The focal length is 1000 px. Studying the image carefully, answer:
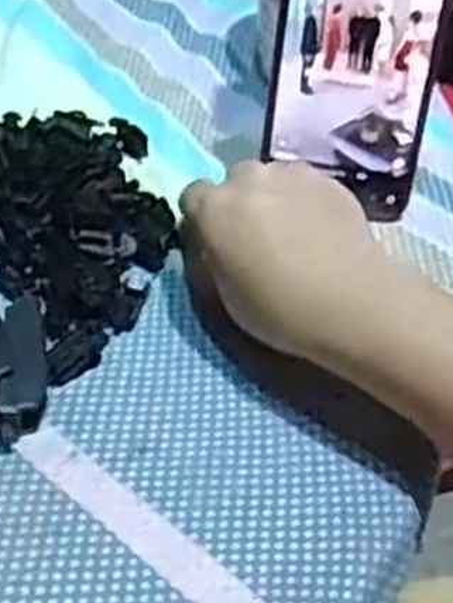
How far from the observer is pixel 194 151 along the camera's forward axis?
555 millimetres

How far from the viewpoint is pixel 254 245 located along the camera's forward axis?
402 mm

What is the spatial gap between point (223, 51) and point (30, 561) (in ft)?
1.29

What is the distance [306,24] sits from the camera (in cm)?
48.5

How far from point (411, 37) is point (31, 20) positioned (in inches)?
10.51

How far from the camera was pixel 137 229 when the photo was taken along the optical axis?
18.98 inches

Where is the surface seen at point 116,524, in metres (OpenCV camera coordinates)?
(-0.041, 0.082, 0.361)

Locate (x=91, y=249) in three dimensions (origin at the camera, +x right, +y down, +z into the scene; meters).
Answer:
(-0.062, -0.023, 0.464)

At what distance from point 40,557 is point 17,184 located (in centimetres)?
20.1

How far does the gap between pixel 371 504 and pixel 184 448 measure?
77mm

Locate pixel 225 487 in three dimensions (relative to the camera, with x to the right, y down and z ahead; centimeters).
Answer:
(-0.1, 7.1, 37.8)

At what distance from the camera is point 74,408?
0.41 m

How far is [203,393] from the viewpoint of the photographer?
41.8cm

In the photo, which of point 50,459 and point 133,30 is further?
point 133,30

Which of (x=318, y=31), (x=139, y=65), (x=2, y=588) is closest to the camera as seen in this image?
(x=2, y=588)

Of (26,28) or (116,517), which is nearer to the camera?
(116,517)

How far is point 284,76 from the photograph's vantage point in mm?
496

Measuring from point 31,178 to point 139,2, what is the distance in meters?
0.25

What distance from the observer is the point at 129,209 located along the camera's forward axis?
1.610 ft

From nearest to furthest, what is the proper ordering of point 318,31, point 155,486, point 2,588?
point 2,588 → point 155,486 → point 318,31

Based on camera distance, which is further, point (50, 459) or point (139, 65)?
point (139, 65)

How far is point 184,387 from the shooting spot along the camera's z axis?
41.9 cm
